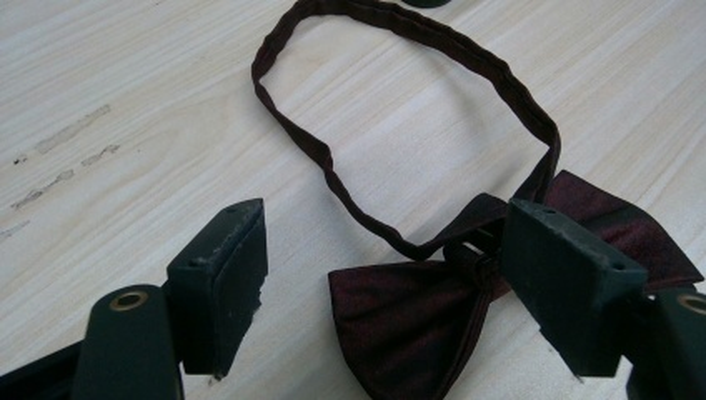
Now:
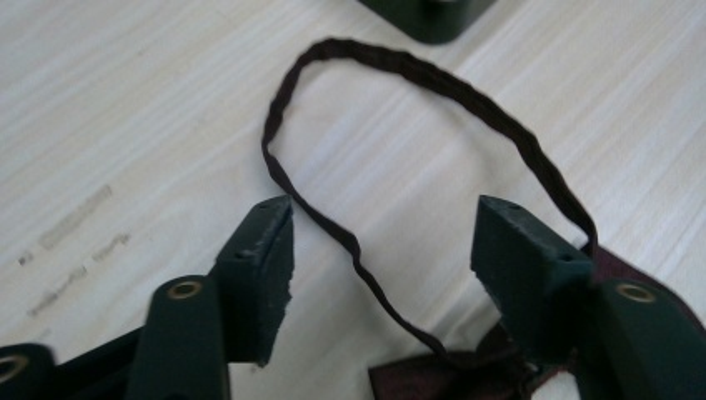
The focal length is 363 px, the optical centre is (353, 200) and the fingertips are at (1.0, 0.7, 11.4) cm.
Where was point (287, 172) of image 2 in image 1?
[275, 101]
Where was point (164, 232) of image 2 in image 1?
[151, 145]
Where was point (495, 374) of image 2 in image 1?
[457, 274]
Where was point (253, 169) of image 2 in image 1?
[243, 98]
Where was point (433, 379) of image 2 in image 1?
[394, 282]
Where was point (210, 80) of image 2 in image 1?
[216, 26]
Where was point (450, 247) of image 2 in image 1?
[425, 172]
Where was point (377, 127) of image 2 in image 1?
[363, 69]
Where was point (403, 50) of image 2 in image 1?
[394, 3]
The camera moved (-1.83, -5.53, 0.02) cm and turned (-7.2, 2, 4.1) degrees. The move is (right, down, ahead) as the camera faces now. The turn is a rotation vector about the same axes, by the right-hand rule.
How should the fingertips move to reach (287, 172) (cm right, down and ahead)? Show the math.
In image 1: (275, 101)
Lens distortion: small
Without the rotation = (275, 101) rotated by (7.2, -2, -4.1) degrees = (249, 56)
Shift in y = 56 - 172 = -116 px
Pixels from centre = 56 - 200 = -144 px
Depth = (focal length * move down - pixels from centre * move ahead) / shift = (363 * (-5.53) - (-144) * 0.02) / (-116) = (-2007.39 - (-2.88)) / (-116) = -2004.51 / (-116) = 17.3 cm
Right of the camera = (x - centre x) * depth / focal length = (287 - 353) * 17.3 / 363 = -3.1 cm
Down from the camera = (y - centre y) * depth / focal length = (172 - 200) * 17.3 / 363 = -1.3 cm
From the fingertips = (right, down, depth) - fingertips = (-3.1, -1.3, 17.3) - (1.0, 0.7, 11.4) = (-4.1, -2.0, 5.9) cm
Between the fingers? no
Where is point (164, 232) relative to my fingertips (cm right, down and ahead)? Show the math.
In image 1: (151, 145)
Lens distortion: small
Without the rotation = (151, 145) rotated by (7.2, -2, -4.1) degrees = (123, 111)
Shift in y = 111 - 232 = -121 px
Pixels from centre = 111 - 200 = -89 px
Depth = (focal length * move down - pixels from centre * move ahead) / shift = (363 * (-5.53) - (-89) * 0.02) / (-121) = (-2007.39 - (-1.78)) / (-121) = -2005.61 / (-121) = 16.6 cm
Right of the camera = (x - centre x) * depth / focal length = (164 - 353) * 16.6 / 363 = -8.6 cm
Down from the camera = (y - centre y) * depth / focal length = (232 - 200) * 16.6 / 363 = 1.5 cm
From the fingertips = (right, down, depth) - fingertips = (-8.6, 1.5, 16.6) - (1.0, 0.7, 11.4) = (-9.6, 0.8, 5.2) cm
Between the fingers? no
